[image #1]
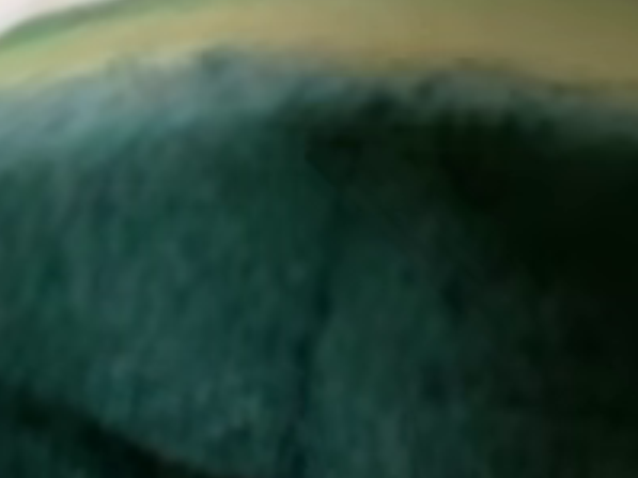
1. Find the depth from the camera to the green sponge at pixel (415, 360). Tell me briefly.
6.9 cm or so.
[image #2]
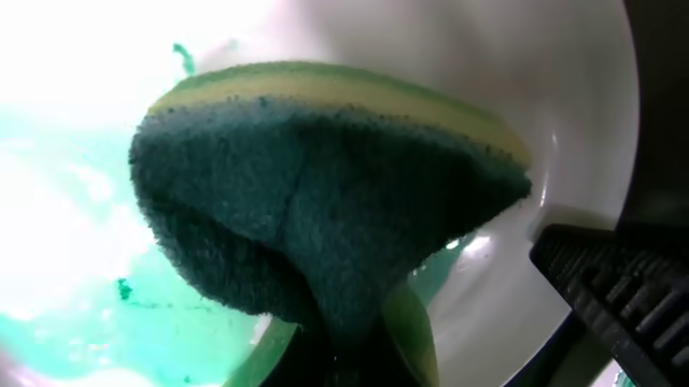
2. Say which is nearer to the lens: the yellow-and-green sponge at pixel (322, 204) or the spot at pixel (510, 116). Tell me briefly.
The yellow-and-green sponge at pixel (322, 204) is nearer the lens.
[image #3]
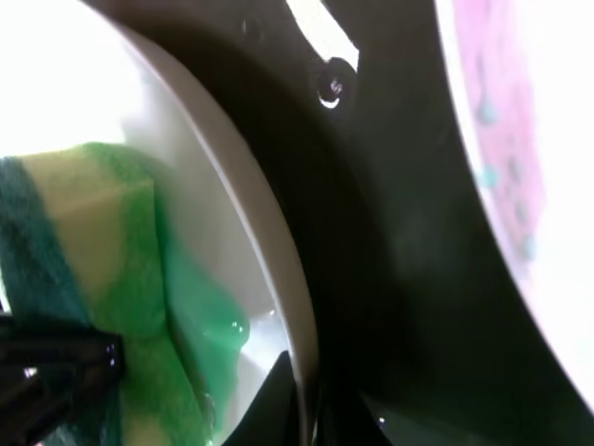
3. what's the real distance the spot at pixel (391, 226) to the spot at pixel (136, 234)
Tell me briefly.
Somewhere around 7.1 cm.
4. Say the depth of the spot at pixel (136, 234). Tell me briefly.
Roughly 11.2 cm.
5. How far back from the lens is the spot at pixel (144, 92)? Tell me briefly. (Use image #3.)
The camera is 10.4 cm from the spot at pixel (144, 92).
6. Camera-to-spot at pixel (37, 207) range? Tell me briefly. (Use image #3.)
About 9.9 cm from the camera.
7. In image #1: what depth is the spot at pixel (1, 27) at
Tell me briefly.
Looks like 8.7 cm.
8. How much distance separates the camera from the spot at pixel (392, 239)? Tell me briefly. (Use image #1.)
The spot at pixel (392, 239) sits about 6.8 cm away.
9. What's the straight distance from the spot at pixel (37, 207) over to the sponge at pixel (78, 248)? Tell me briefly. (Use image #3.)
That's roughly 1.4 cm.
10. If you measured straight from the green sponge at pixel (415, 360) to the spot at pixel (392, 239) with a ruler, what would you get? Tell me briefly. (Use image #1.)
Close to 0.8 cm.
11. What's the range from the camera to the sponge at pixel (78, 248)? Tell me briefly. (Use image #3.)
10.4 cm from the camera.
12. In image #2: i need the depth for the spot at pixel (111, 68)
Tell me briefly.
6.6 cm or so.
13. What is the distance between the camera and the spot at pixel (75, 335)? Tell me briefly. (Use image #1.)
I'd say 7.8 cm.
